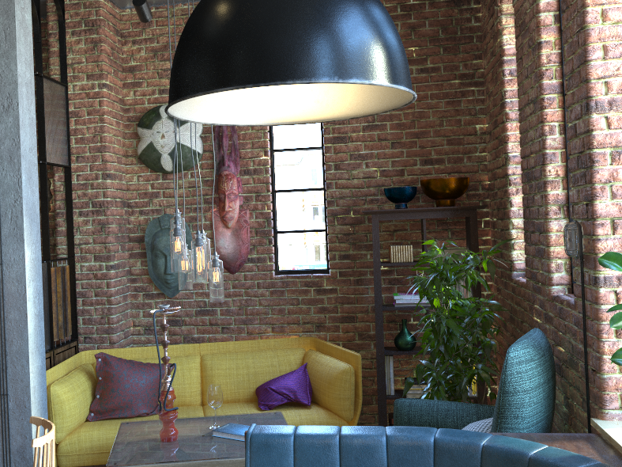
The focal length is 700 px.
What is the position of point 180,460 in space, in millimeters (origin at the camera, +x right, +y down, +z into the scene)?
(-619, 1078, 3296)

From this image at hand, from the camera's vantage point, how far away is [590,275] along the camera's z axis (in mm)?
2794

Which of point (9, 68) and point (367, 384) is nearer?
point (9, 68)

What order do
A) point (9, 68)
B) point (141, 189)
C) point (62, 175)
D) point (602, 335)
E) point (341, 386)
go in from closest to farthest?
1. point (602, 335)
2. point (9, 68)
3. point (341, 386)
4. point (62, 175)
5. point (141, 189)

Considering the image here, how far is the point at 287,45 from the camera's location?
4.03 ft

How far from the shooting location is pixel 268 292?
17.1 feet

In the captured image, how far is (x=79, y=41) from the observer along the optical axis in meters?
4.91

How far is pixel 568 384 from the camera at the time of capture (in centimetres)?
321

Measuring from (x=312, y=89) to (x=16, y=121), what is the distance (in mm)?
2646

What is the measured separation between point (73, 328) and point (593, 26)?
3855 mm

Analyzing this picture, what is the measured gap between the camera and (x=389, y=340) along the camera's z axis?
5.14 meters

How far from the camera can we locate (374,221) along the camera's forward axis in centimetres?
478

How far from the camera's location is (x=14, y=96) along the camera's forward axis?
12.4 feet

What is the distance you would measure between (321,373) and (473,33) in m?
2.61

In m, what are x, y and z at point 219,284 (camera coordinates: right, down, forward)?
(-0.49, 0.27, 3.67)

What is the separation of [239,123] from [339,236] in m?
3.48

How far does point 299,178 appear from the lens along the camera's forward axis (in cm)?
529

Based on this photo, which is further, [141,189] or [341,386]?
[141,189]

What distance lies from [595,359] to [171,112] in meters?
2.05

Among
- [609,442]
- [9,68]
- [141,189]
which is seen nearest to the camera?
[609,442]

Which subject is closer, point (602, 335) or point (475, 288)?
point (602, 335)

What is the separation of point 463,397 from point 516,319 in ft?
2.53

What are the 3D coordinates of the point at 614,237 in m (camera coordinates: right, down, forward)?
(1.13, 0.01, 2.73)
